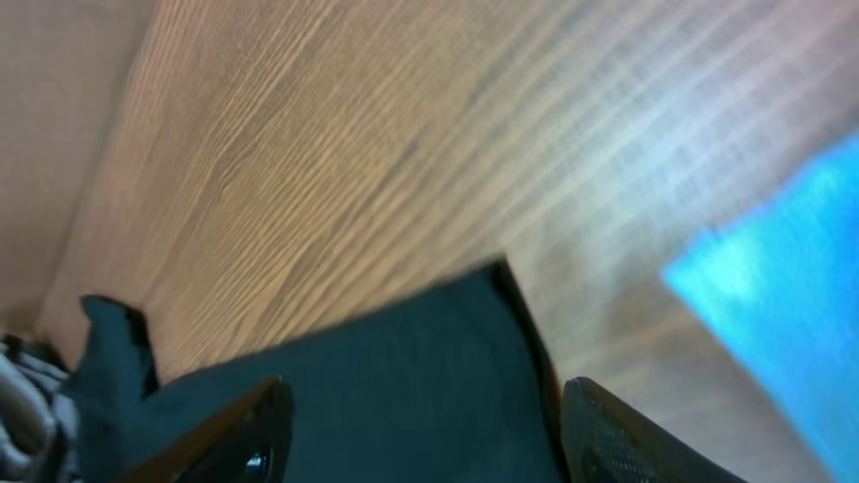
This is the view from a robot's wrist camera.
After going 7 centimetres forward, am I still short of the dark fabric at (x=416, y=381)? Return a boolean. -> true
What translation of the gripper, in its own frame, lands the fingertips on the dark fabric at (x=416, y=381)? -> 0.5 centimetres to the left, 8.1 centimetres down and 9.4 centimetres forward
